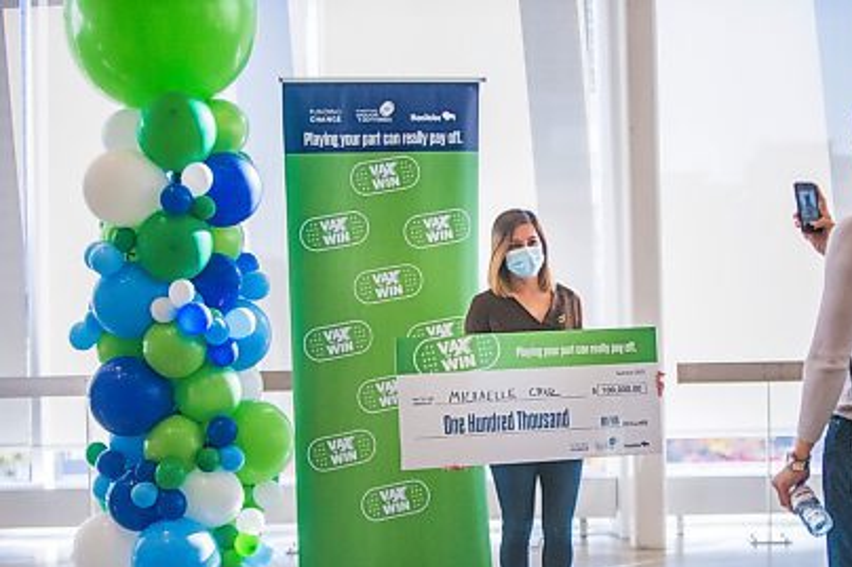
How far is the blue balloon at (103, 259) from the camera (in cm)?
443.8
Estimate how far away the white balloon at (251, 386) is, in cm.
479.3
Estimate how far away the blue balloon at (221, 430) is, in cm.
448.4
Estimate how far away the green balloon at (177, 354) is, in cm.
439.1
